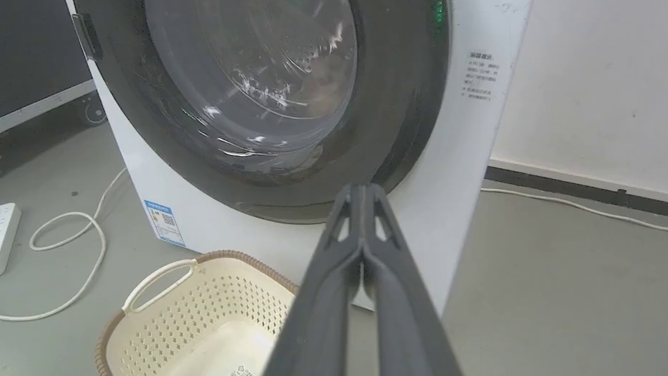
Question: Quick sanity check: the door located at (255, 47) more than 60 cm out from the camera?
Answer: No

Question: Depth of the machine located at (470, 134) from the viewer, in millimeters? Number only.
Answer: 374

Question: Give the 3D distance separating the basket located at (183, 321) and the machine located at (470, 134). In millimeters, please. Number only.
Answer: 531

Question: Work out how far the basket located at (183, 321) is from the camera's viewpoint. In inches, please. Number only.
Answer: 23.4

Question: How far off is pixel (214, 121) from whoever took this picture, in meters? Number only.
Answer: 0.535

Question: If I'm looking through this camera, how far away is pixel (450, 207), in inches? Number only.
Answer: 17.3

